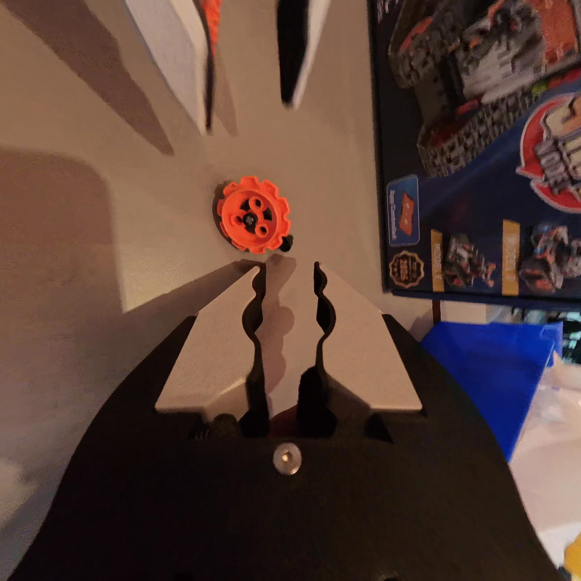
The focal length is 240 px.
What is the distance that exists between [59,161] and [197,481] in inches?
5.05

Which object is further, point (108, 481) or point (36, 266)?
point (36, 266)

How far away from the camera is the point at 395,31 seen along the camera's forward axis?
0.182 m

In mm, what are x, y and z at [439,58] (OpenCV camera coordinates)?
(101, -157, 165)

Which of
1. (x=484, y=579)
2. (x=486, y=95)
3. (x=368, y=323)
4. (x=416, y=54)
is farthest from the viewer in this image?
(x=416, y=54)

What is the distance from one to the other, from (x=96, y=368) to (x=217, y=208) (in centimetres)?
9.7

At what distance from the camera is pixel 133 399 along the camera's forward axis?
2.51 inches

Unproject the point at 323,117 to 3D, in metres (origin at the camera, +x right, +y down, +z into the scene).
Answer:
(0.024, -0.126, 0.177)

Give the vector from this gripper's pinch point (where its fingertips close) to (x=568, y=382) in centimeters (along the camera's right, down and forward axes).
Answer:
(20.0, 8.1, 2.3)

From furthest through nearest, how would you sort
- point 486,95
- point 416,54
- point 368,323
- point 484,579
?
point 416,54
point 486,95
point 368,323
point 484,579

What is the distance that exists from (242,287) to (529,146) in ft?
0.597

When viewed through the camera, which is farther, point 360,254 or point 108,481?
point 360,254

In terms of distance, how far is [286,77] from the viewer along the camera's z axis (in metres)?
0.093

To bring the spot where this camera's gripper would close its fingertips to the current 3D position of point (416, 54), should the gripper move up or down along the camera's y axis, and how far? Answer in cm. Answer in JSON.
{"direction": "up", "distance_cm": 15.4}

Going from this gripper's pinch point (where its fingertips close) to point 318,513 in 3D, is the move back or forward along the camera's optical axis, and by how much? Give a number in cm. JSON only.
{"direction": "back", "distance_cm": 11.0}

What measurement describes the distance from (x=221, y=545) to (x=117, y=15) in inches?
7.31

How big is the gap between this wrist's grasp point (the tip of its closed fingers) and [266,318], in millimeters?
38

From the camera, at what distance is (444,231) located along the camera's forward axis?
0.597 feet

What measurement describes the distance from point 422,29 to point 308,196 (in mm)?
139

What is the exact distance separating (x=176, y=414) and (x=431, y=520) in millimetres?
57

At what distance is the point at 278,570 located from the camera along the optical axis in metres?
0.037

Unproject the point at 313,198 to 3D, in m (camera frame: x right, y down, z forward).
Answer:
(0.017, -0.067, 0.177)

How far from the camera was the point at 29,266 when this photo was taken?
0.315ft

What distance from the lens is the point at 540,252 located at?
0.479 ft

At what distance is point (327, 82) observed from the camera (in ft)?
0.582

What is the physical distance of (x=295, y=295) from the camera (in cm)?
17.3
